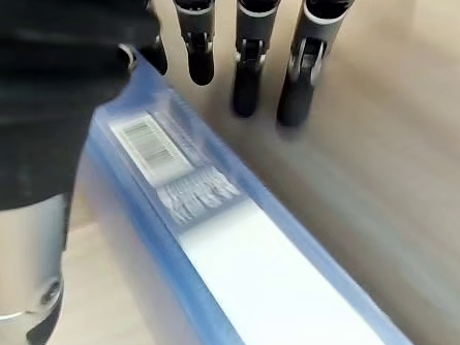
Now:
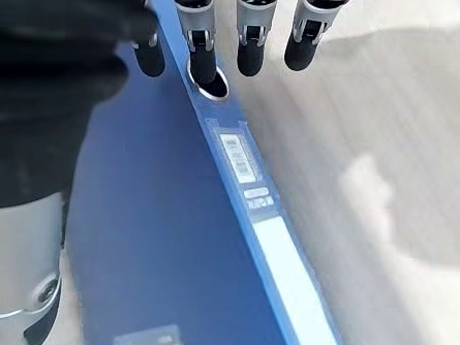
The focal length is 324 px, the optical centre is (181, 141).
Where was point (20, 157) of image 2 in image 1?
on the gripper
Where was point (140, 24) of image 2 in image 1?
on the gripper
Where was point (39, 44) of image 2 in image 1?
on the gripper
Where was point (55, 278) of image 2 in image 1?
on the gripper
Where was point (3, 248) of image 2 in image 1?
on the gripper
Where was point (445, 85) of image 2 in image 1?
out of view
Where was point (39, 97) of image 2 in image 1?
on the gripper
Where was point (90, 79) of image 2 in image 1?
on the gripper
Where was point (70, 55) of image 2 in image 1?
on the gripper
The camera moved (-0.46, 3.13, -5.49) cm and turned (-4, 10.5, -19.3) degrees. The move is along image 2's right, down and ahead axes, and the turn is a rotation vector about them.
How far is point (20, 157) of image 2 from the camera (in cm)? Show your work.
Same point in image 1: it moves with the camera, so can't triangulate
Estimated depth: about 5.3 cm
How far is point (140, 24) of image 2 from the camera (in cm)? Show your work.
Same point in image 1: it moves with the camera, so can't triangulate
Estimated depth: about 6.2 cm
